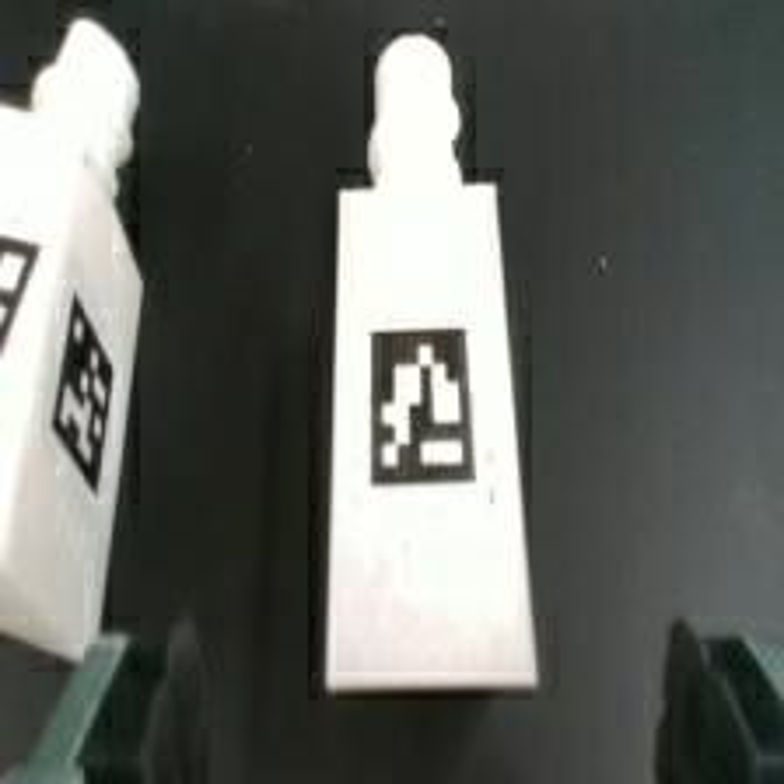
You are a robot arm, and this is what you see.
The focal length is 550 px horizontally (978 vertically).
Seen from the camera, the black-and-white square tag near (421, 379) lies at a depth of 4.2 in.
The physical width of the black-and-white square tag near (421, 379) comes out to 0.7 in.
